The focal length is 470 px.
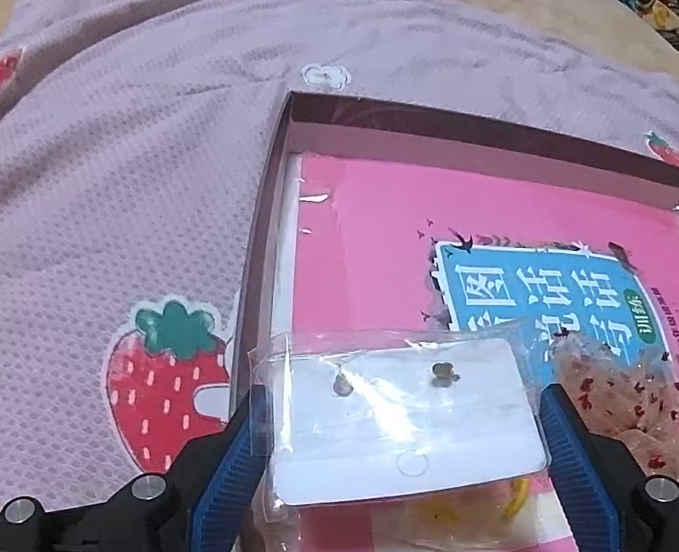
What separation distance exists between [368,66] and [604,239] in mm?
206

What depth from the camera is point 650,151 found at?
337mm

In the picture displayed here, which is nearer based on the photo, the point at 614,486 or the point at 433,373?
the point at 614,486

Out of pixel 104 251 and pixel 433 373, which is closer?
pixel 433 373

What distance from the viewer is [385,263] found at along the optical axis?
21.6 cm

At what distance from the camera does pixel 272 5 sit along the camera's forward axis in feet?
1.225

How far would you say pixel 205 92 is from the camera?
27.2 centimetres

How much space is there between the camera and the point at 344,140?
25.5 centimetres

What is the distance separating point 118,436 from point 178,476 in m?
0.082

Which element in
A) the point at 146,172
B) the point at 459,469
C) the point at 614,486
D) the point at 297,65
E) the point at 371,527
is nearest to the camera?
the point at 614,486

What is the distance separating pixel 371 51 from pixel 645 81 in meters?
0.373

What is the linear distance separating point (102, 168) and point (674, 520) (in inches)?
10.10

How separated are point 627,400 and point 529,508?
53 mm

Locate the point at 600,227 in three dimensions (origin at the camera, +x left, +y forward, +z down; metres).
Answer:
(-0.159, 0.259, -0.031)

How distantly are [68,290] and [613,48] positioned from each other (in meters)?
0.719

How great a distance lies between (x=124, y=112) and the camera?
0.800 feet

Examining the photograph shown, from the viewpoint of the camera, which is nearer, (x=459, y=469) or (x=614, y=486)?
(x=614, y=486)

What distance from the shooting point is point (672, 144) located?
356 mm

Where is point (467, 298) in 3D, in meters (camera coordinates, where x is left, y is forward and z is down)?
(-0.058, 0.208, 0.010)

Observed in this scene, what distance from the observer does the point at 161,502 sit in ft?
0.237

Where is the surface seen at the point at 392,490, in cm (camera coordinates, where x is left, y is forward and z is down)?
(-1.1, 9.8, 4.8)

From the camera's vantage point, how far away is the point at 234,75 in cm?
28.9

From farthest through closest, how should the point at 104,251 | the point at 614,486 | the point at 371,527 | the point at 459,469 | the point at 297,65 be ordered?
the point at 297,65, the point at 104,251, the point at 371,527, the point at 459,469, the point at 614,486
